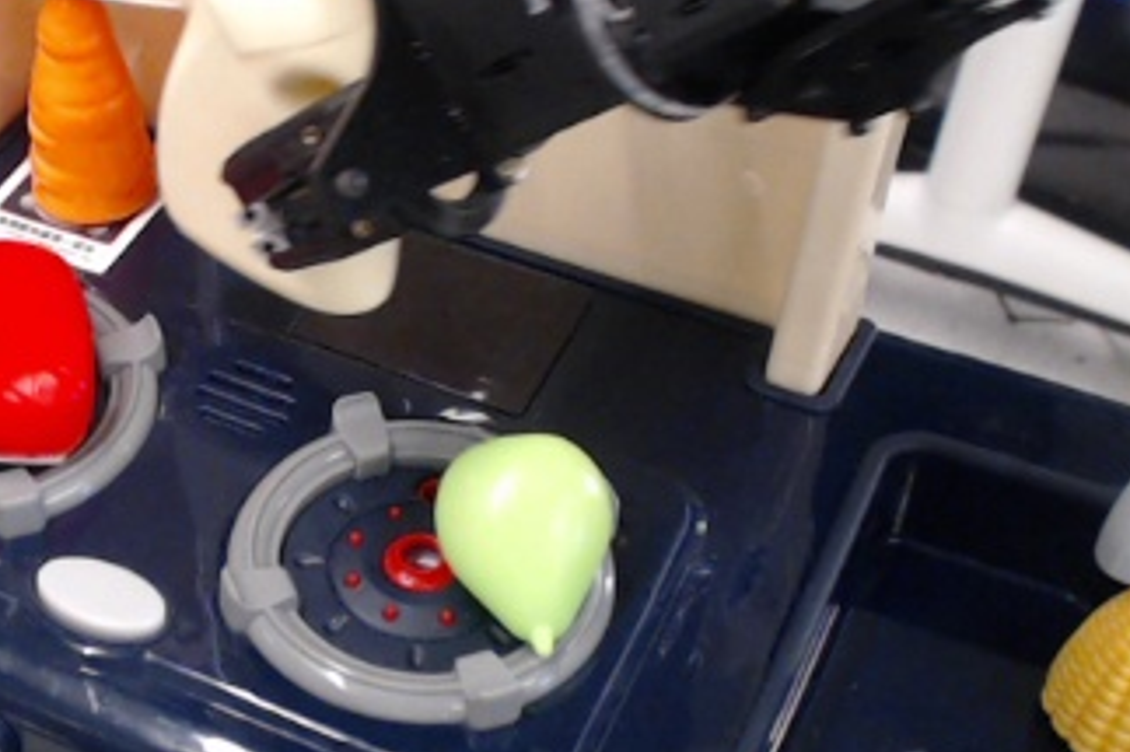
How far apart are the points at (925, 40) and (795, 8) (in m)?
0.020
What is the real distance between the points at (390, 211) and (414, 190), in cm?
1.5
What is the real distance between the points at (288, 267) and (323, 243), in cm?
2.2
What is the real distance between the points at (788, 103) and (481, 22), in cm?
5.8
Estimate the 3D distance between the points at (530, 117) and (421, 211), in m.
0.032
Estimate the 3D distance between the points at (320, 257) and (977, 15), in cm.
14.2
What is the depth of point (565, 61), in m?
0.368
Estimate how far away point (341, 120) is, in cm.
39.5
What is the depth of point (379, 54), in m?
0.385
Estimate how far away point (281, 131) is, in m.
0.405
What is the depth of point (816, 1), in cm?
33.0
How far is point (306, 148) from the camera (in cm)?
40.1
